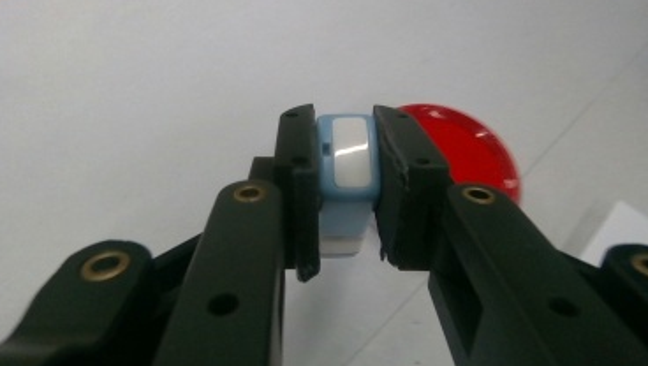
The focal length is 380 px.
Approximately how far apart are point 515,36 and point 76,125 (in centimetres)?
27.1

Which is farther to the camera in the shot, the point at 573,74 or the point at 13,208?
the point at 573,74

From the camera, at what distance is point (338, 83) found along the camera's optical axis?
0.218 metres

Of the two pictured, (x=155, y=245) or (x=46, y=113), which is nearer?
(x=155, y=245)

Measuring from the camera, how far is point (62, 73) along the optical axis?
202 mm

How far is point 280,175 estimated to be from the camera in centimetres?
8.7

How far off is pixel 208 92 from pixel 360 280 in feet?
0.417

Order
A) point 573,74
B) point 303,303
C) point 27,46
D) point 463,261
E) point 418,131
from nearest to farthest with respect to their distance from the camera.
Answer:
point 463,261, point 418,131, point 303,303, point 27,46, point 573,74

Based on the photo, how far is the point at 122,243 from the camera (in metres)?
0.065

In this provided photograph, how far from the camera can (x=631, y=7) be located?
28.7 cm

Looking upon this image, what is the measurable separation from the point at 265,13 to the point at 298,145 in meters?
0.183

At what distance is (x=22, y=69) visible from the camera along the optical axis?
0.659 ft

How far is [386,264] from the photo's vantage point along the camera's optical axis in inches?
6.54

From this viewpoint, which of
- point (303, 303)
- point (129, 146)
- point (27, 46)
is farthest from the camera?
point (27, 46)

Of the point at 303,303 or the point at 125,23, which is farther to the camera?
the point at 125,23

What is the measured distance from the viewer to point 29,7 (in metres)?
0.225

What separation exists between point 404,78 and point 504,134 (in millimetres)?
64

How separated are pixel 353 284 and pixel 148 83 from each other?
151mm

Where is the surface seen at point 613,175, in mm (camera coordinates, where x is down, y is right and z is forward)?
(-4, 153, 203)

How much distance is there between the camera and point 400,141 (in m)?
0.094

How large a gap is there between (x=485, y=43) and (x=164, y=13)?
207 mm

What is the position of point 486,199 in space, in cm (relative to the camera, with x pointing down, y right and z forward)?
(0.3, 3.4, 8.1)

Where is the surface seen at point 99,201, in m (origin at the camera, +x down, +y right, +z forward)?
(0.008, -0.100, 0.168)
